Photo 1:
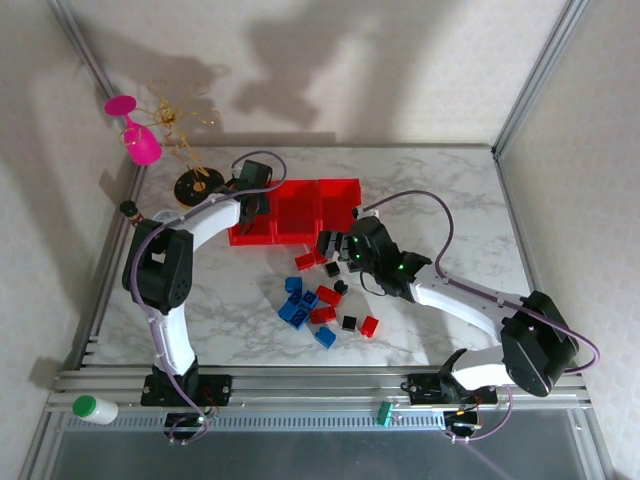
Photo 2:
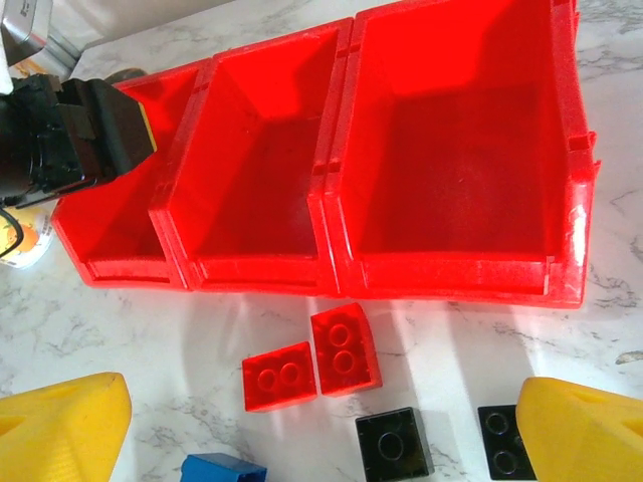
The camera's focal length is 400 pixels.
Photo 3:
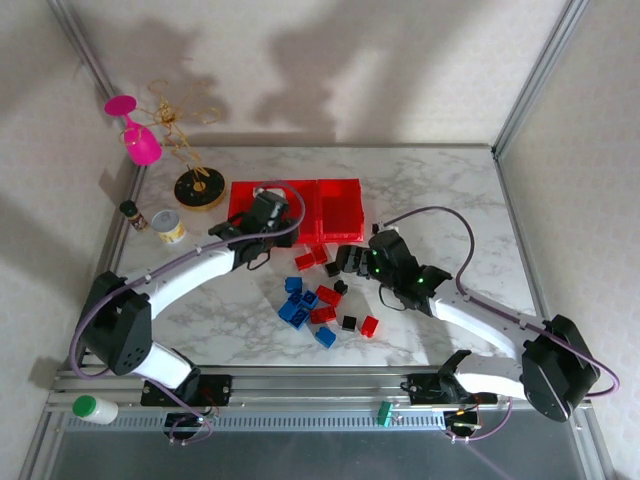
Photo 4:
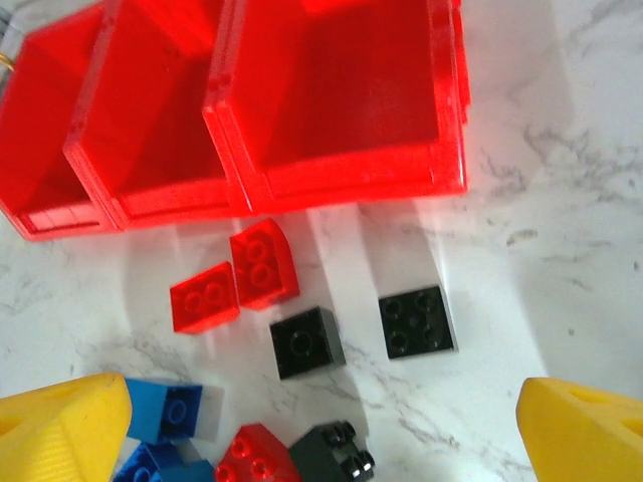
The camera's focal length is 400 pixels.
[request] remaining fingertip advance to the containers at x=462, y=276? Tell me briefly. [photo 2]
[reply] It's 10.9 cm.
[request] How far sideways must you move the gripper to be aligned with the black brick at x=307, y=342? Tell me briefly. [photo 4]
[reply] Probably 0.9 cm left.
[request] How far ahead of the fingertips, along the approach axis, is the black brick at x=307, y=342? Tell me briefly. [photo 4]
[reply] Approx. 9.9 cm.
